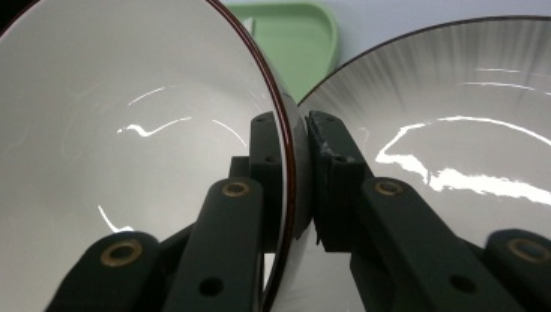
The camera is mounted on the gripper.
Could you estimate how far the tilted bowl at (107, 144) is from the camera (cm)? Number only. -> 17.1
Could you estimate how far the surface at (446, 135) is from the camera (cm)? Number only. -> 15.0
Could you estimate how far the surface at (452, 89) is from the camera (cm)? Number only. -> 14.8
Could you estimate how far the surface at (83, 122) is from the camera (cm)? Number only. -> 16.7
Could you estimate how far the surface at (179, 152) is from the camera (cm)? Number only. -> 16.6
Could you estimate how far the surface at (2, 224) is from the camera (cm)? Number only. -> 15.3
